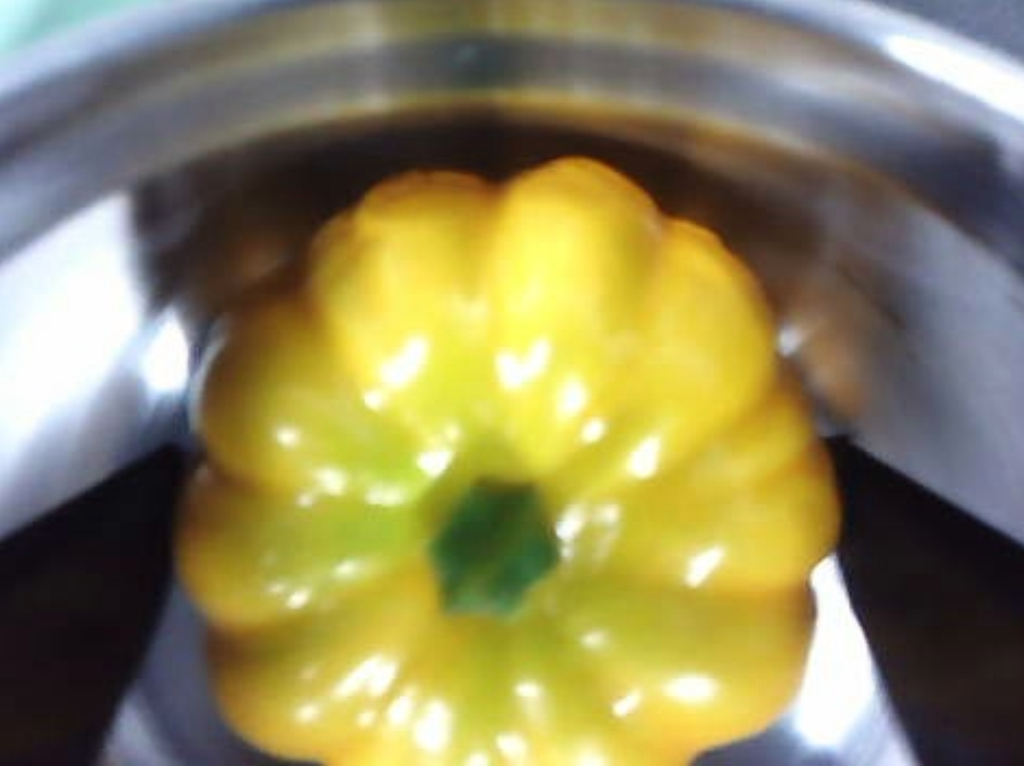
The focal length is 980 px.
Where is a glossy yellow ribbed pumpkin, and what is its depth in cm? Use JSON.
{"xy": [507, 572], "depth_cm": 8.9}
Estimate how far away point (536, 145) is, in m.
0.132
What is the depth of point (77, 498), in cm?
10.5
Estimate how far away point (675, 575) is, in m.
0.093
